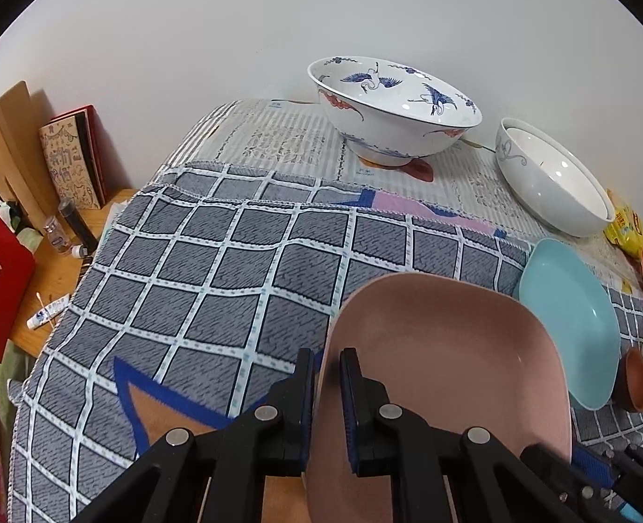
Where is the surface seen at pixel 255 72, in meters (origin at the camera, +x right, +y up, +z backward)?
(-0.091, 0.263, -0.328)

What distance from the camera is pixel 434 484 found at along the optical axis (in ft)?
0.148

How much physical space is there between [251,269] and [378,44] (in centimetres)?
32.3

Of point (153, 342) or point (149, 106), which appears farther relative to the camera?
point (149, 106)

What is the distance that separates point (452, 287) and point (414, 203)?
0.113 m

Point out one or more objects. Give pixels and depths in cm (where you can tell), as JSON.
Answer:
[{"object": "blue plate", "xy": [573, 315]}, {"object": "small brown dish", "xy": [634, 380]}, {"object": "crane-patterned bowl", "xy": [396, 104], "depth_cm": 31.5}, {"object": "pink plate", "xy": [442, 371], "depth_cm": 13.3}]

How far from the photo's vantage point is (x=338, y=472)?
0.305 feet

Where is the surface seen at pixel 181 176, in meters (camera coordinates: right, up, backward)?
(-0.127, 0.079, -0.233)

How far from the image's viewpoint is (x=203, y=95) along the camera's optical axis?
355 millimetres

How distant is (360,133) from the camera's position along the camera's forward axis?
0.755 feet

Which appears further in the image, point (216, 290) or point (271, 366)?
point (216, 290)

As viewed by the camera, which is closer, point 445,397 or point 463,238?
point 445,397

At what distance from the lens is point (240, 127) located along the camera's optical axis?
29.7 centimetres

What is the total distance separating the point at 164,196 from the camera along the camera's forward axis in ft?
0.702

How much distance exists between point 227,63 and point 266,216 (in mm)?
282

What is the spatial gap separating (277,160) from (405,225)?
0.138 m

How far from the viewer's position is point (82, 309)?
14.5 centimetres

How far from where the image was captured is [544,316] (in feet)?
0.599
